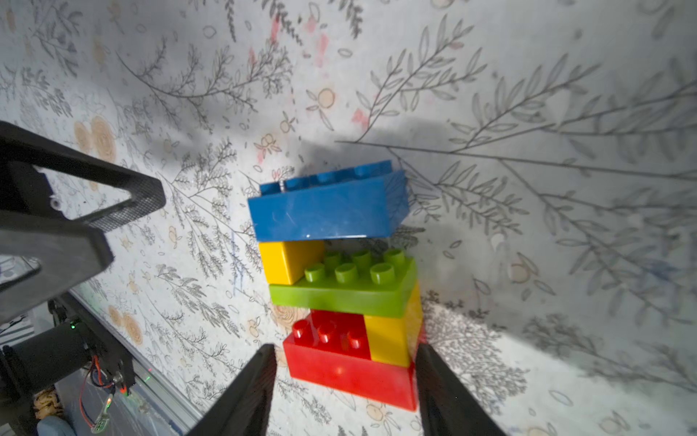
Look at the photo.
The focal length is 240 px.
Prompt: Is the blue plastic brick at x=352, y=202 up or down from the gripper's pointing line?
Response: In the gripper frame, the vertical direction toward the blue plastic brick at x=352, y=202 is up.

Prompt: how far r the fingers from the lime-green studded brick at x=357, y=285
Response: About 26 millimeters from the lime-green studded brick at x=357, y=285.

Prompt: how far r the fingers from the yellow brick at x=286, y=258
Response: About 45 millimeters from the yellow brick at x=286, y=258.

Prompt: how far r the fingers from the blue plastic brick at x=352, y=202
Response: About 57 millimeters from the blue plastic brick at x=352, y=202.

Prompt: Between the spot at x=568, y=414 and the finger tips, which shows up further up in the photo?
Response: In the photo, the finger tips appear further up.

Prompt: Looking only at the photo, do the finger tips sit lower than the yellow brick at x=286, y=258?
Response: Yes.

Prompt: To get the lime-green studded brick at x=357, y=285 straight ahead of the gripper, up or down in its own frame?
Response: To aim directly at the lime-green studded brick at x=357, y=285, the end effector must shift, in its own frame, up.

